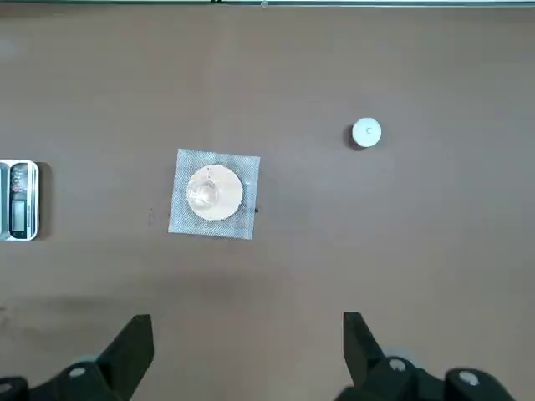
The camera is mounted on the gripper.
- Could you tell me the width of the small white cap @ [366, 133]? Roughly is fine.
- 0.05 m
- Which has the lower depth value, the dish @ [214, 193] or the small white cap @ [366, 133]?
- the dish
